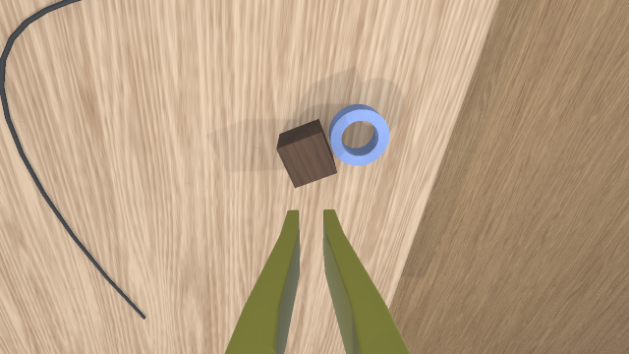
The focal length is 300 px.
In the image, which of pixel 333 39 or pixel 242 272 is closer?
pixel 333 39

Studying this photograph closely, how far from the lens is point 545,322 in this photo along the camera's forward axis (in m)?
1.813

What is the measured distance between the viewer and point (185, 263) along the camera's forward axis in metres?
0.334

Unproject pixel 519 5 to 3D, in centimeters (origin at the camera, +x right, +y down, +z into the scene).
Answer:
(71.4, -59.7, 103.3)

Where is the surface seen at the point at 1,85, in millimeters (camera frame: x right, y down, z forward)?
(-253, -74, 240)

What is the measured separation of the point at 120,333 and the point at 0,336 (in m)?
0.148

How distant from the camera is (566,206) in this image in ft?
4.683

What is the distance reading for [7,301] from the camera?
0.349 metres

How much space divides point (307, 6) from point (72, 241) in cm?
33.2

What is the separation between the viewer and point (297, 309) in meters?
0.375

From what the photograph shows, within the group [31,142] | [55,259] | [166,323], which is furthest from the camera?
[166,323]

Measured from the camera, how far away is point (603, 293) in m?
1.718

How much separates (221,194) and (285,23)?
0.548 feet

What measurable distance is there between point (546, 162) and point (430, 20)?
4.712 ft

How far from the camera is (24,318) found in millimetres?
363

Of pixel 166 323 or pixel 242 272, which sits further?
pixel 166 323

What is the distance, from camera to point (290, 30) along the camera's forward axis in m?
0.233

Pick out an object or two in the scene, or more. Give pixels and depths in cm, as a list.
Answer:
- block (306,153): 23.9 cm
